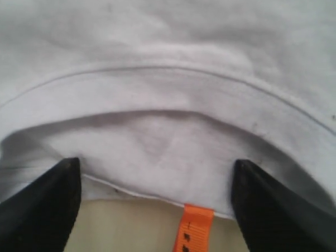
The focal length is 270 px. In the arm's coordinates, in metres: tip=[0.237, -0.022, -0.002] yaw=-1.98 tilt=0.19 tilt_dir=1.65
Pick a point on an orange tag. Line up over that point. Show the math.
Orange tag: pixel (193, 229)
Spot straight below the gripper: (159, 178)
Gap right in the image ≈ 0.016 m
Gap up in the image ≈ -0.015 m
Image right, in the arm's axes = (cos(yaw), sin(yaw)) = (cos(-1.98), sin(-1.98)) = (-0.398, -0.917)
Image up, in the arm's axes = (-sin(yaw), cos(yaw)) = (0.917, -0.398)
Move = gap right * image right + gap up * image up = 0.016 * (-0.398, -0.917) + (-0.015) * (0.917, -0.398) = (-0.020, -0.009) m
Target = tip + move = (0.237, -0.022) + (-0.020, -0.009) = (0.217, -0.031) m
Length of the move = sqrt((-0.020)^2 + (-0.009)^2) = 0.022 m
Lined up already (within 0.02 m)? 0.022 >= 0.02, so no
